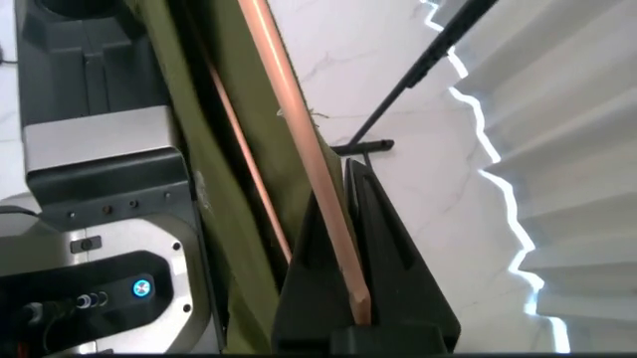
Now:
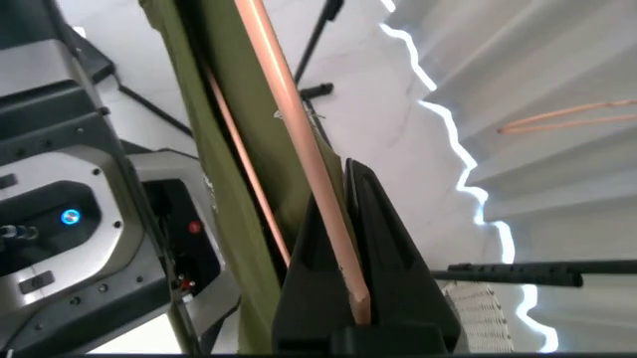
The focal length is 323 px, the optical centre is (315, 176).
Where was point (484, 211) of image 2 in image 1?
[537, 301]
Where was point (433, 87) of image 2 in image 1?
[497, 158]
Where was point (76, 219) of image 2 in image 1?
[147, 292]
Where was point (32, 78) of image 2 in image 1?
[137, 142]
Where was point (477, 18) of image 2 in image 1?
[557, 98]
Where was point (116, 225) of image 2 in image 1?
[186, 308]
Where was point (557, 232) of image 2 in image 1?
[630, 349]
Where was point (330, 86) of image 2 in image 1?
[391, 142]
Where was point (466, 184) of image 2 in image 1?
[520, 268]
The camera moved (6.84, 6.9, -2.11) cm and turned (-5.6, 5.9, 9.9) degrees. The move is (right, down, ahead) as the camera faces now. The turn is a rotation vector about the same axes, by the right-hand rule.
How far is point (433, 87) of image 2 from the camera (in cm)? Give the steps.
In image 1: (497, 158)
Lens distortion: small
With the camera's turn undone = (497, 158) rotated by (5.6, -5.9, -9.9) degrees = (450, 101)
Parallax in x = 450 - 433 = 17 px
Pixels from centre = 450 - 315 = 135 px
Depth = (focal length · move right - pixels from centre · move ahead) / parallax = (323 · 6.84 - 135 · (-2.11)) / 17 = (2209.32 - (-284.85)) / 17 = 2494.17 / 17 = 146.7 cm
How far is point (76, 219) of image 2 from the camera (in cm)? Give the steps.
In image 1: (147, 292)
Lens distortion: small
With the camera's turn undone = (147, 292) rotated by (5.6, -5.9, -9.9) degrees = (130, 293)
Parallax in y = 293 - 219 = 74 px
Pixels from centre = 293 - 176 = 117 px
Depth = (focal length · move down - pixels from centre · move ahead) / parallax = (323 · 6.9 - 117 · (-2.11)) / 74 = (2228.7 - (-246.87)) / 74 = 2475.57 / 74 = 33.5 cm
